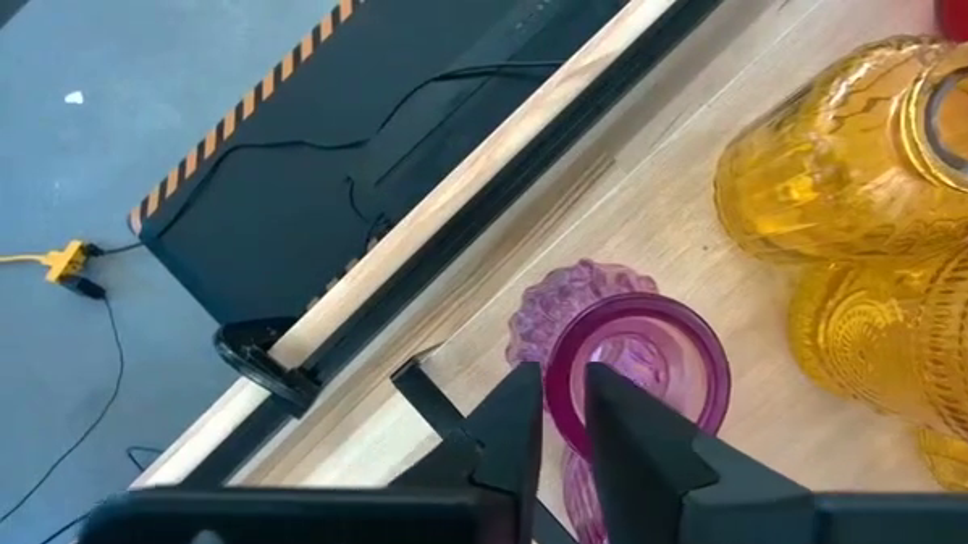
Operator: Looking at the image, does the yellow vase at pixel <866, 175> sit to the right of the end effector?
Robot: Yep
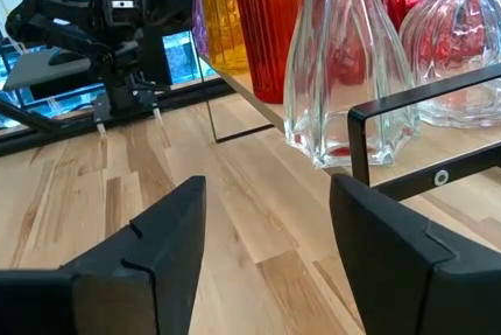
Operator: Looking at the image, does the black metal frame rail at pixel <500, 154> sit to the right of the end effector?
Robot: Yep
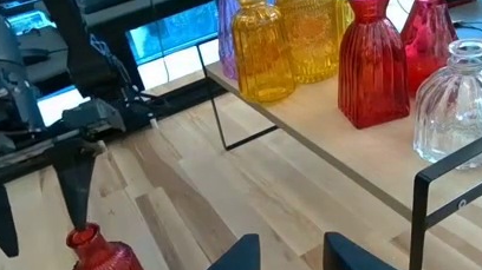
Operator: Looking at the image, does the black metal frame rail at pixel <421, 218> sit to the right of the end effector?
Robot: Yep
